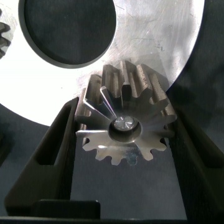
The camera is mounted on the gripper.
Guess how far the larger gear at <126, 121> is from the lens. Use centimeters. 10.4 centimeters
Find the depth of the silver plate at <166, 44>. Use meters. 0.109 meters
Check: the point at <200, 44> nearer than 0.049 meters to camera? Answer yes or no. no
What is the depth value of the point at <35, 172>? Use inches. 2.8 inches
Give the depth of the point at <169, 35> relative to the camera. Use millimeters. 106 millimeters
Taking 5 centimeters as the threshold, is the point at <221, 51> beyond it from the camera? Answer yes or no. yes
